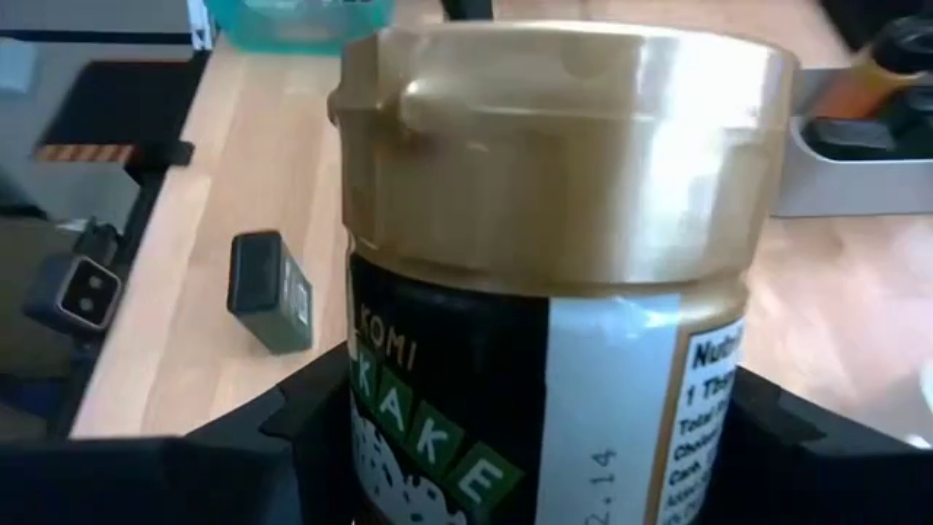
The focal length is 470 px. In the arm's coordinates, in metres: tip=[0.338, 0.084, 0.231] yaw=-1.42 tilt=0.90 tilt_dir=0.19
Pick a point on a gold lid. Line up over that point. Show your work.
Gold lid: at (561, 146)
Where the gripper would land: (516, 345)
Gap right in the picture ≈ 0.003 m
Gap up in the picture ≈ -0.002 m
Picture right, in the arm's axes = (cos(yaw), sin(yaw)) = (cos(-1.42), sin(-1.42)) = (0.150, -0.989)
Picture up, in the arm's axes = (-sin(yaw), cos(yaw)) = (0.989, 0.150)
Move = gap right × picture right + gap up × picture up = 0.003 × (0.150, -0.989) + (-0.002) × (0.989, 0.150) = (-0.002, -0.003) m
Goal = tip + move = (0.338, 0.084) + (-0.002, -0.003) = (0.336, 0.081) m
Distance to move = √((-0.002)² + (-0.003)²) = 0.004 m
Already lined up (within 0.02 m)? 0.004 < 0.02, so yes
